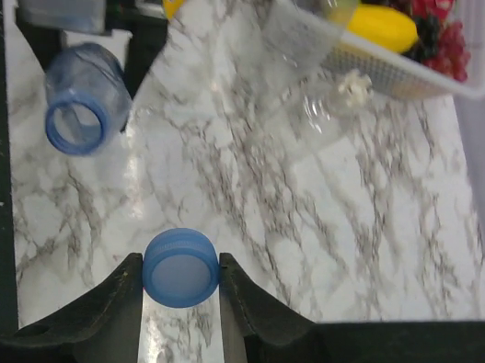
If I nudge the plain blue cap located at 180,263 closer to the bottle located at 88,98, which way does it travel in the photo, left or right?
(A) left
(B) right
(A) left
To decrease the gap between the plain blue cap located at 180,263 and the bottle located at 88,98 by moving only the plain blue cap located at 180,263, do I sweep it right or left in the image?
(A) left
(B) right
(A) left
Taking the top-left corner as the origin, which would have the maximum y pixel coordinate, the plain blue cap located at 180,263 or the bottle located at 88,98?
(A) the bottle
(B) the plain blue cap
(B) the plain blue cap
